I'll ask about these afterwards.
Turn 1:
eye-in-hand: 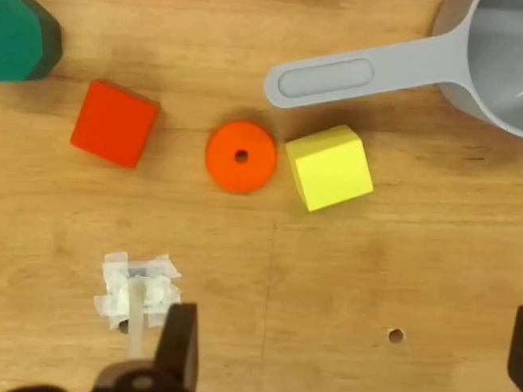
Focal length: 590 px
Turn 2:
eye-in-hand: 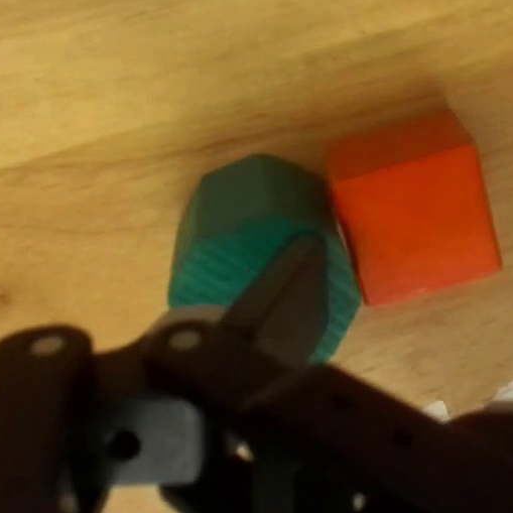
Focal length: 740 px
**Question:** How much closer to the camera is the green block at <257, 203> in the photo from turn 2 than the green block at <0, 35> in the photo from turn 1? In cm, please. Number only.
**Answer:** 9.7

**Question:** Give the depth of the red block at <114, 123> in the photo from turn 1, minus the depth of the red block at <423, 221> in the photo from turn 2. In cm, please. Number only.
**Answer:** 11.7

